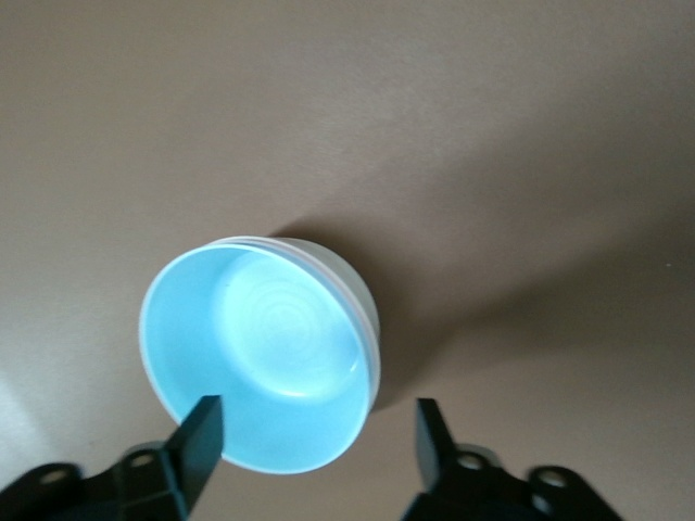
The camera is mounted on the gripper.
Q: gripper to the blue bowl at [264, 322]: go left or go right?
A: left
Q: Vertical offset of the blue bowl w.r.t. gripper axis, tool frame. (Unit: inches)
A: up by 0.6 inches
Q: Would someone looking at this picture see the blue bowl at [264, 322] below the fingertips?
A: no
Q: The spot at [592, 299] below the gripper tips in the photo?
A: no
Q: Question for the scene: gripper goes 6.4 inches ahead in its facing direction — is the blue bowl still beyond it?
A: no
